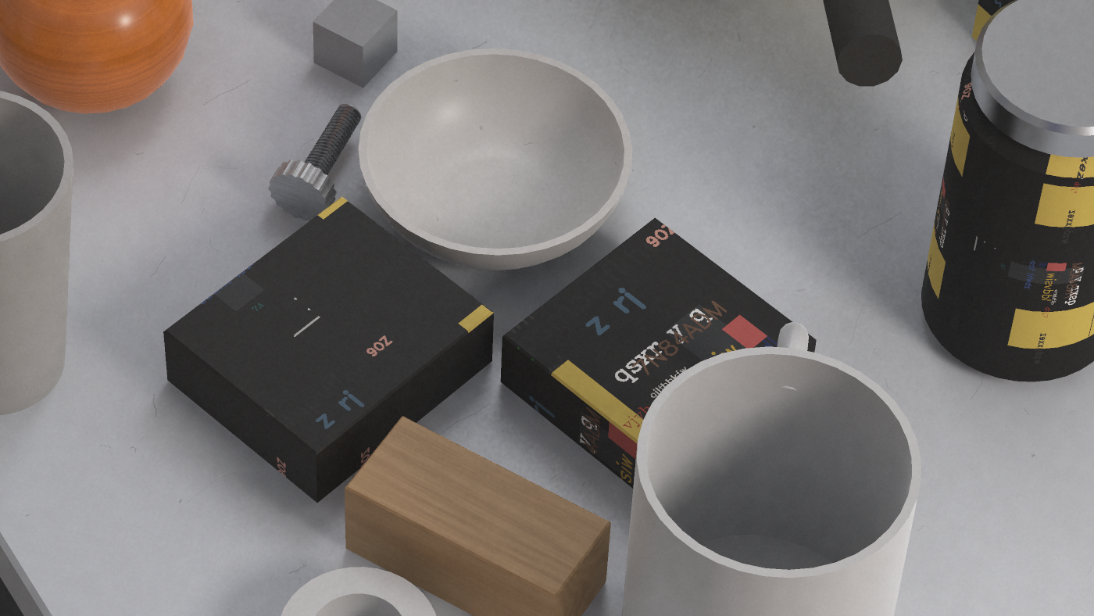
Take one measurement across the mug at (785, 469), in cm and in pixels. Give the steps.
Physical size ≈ 9.0 cm
Edges: (635, 469), (920, 469)
Apparent size = 920 − 635 = 285 px
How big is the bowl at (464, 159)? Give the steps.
Physical size ≈ 9.9 cm
Edges: (359, 159), (631, 159)
Apparent size = 631 − 359 = 272 px
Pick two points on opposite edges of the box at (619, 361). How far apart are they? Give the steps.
Physical size ≈ 8.3 cm
Edges: (554, 425), (717, 265)
Apparent size = √((717 − 554)² + (425 − 265)²) = 228 px
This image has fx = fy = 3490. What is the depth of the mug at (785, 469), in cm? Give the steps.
Depth = focal length × physical size / apparent size = 3490 × 9.0 / 285 = 110.2 cm
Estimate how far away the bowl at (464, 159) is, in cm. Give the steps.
Depth = focal length × physical size / apparent size = 3490 × 9.9 / 272 = 127.0 cm
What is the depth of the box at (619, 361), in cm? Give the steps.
Depth = focal length × physical size / apparent size = 3490 × 8.3 / 228 = 127.0 cm
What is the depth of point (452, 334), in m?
1.219
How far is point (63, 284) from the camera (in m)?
1.196
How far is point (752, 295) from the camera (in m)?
1.237
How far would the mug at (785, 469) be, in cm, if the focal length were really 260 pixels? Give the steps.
Depth = focal length × physical size / apparent size = 260 × 9.0 / 285 = 8.2 cm
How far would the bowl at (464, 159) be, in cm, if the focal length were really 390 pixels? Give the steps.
Depth = focal length × physical size / apparent size = 390 × 9.9 / 272 = 14.2 cm
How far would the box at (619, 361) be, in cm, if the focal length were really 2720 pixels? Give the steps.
Depth = focal length × physical size / apparent size = 2720 × 8.3 / 228 = 99.0 cm
